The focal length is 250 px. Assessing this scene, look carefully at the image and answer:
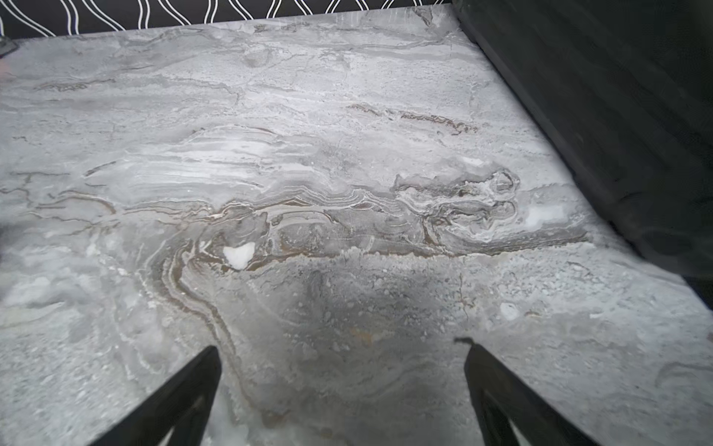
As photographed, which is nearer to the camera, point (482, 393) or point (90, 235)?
point (482, 393)

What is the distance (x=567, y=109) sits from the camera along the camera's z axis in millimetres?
196

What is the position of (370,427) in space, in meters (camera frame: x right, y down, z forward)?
(0.013, 0.102, 0.130)

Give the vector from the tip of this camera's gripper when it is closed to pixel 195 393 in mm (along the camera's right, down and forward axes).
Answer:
(-49, 2, -15)

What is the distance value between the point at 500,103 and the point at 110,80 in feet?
1.344

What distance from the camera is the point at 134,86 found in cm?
26.1

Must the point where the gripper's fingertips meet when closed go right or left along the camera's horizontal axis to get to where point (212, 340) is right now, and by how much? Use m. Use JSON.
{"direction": "left", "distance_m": 0.080}

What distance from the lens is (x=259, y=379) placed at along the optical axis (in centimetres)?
13.9

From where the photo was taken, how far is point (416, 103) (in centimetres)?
25.4

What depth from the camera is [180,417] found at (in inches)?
2.91

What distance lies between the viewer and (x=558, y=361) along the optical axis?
0.147m

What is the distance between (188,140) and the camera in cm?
22.5

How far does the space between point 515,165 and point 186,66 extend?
1.158 ft

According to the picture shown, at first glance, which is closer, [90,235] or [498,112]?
[90,235]

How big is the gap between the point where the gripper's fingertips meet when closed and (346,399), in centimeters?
5.8

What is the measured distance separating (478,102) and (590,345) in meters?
0.209

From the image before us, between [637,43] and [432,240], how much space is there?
0.161 metres

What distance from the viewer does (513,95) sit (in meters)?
0.257

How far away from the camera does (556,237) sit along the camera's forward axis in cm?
18.5

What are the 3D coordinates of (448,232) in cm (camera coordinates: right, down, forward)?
(7.6, 1.0, 18.6)

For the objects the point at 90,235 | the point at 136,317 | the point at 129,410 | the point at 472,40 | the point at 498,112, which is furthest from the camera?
the point at 472,40

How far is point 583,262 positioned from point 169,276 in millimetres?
286

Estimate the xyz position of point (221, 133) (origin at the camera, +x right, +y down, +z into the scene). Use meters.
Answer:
(-0.114, -0.072, 0.229)

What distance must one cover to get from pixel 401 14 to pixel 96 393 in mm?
462

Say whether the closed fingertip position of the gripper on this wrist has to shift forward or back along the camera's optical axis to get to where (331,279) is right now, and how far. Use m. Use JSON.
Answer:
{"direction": "forward", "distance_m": 0.072}

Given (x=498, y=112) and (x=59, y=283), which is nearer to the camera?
(x=59, y=283)

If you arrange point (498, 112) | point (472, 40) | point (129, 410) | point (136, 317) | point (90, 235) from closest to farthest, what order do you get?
1. point (129, 410)
2. point (136, 317)
3. point (90, 235)
4. point (498, 112)
5. point (472, 40)
